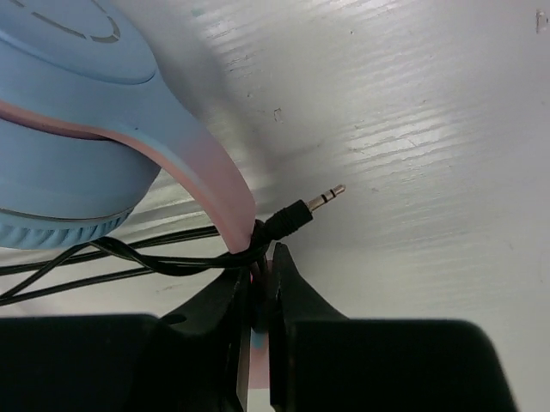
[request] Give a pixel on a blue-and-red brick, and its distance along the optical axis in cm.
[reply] I can't answer that: there isn't a blue-and-red brick in the photo.
